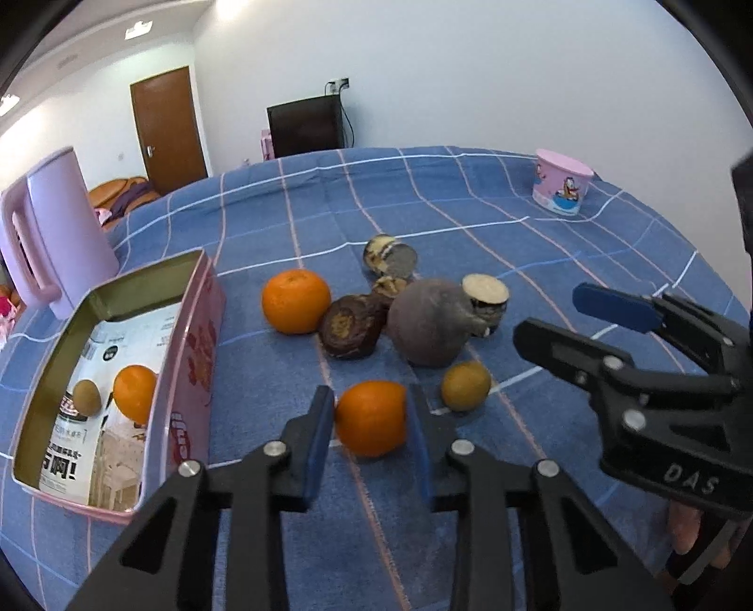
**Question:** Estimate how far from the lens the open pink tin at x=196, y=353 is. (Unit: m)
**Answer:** roughly 0.144 metres

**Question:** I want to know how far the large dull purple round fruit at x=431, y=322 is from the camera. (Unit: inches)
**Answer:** roughly 5.4 inches

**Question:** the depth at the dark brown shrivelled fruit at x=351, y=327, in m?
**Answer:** roughly 0.160 metres

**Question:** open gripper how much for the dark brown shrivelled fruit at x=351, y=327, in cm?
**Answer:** roughly 3.5 centimetres

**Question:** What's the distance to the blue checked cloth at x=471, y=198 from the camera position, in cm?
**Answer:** roughly 36.6 centimetres

